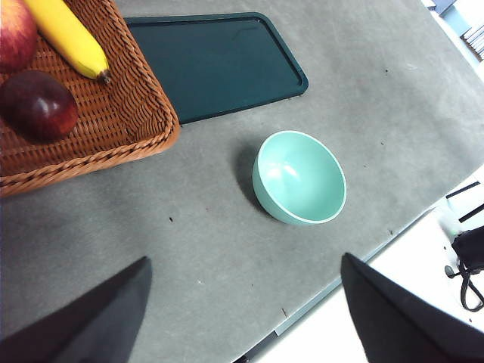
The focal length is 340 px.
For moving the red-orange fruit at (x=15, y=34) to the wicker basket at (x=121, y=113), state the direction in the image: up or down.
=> down
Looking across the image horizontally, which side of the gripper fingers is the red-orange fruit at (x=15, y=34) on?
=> left
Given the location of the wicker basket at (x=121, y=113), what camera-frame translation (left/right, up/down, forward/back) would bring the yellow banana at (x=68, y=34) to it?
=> right: 0.043 m; down: 0.075 m; forward: 0.028 m
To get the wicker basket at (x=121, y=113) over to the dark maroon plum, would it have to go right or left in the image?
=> left
